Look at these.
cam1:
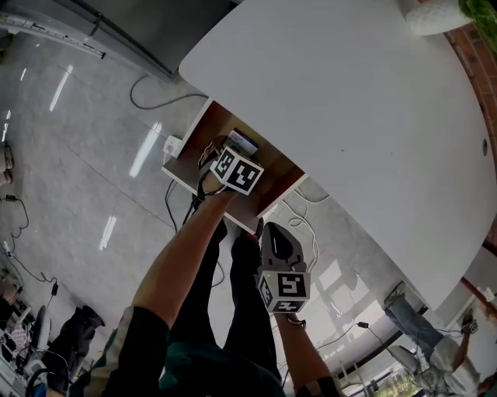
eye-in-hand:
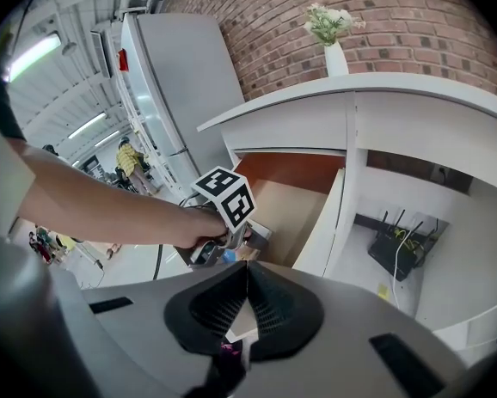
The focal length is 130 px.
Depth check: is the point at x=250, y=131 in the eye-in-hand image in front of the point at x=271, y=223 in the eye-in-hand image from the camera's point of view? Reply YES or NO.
YES

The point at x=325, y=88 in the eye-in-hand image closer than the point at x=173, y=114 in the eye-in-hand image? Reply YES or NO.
YES

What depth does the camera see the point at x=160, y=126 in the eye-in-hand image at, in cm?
52.6 cm

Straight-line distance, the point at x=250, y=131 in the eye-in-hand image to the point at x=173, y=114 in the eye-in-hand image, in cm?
49.8 cm

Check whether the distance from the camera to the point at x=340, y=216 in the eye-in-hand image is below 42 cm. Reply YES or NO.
YES

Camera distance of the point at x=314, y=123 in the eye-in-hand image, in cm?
16.5 cm

